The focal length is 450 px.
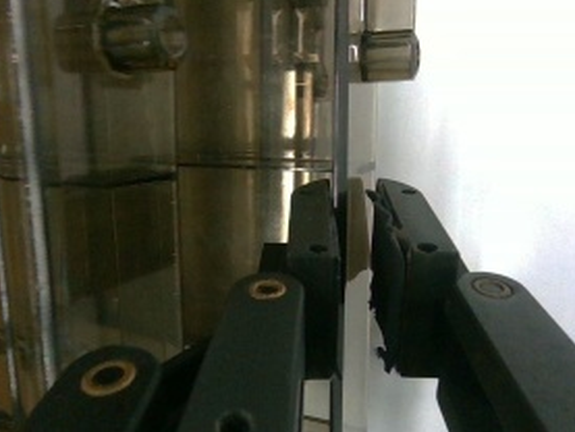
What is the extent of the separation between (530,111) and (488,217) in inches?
1.29

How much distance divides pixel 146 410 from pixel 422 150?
0.366 feet

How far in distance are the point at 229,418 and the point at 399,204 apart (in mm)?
55

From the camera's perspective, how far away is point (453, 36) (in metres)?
0.129

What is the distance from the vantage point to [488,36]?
0.125m

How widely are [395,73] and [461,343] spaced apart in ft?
0.176

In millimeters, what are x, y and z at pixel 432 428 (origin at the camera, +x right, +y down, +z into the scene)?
(50, 73, 154)

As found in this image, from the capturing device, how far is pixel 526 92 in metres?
0.124

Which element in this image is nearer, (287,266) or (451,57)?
(287,266)

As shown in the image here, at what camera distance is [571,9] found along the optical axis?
115mm

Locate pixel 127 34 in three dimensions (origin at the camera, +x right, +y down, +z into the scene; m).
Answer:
(-0.024, -0.028, 0.070)

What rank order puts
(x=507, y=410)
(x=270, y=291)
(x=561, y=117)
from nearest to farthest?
(x=507, y=410) → (x=270, y=291) → (x=561, y=117)

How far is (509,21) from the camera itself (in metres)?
0.122

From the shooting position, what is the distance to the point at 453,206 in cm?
13.8

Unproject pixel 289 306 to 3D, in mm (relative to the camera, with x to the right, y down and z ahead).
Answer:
(0, 13, 68)

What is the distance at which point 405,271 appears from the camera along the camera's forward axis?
0.073 meters

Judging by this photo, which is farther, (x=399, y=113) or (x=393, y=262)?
(x=399, y=113)

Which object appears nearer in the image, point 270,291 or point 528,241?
point 270,291

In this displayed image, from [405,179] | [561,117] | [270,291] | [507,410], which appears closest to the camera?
[507,410]

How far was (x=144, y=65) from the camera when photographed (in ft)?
0.230

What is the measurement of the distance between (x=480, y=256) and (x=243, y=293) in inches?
3.69

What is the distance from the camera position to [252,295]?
7.1cm
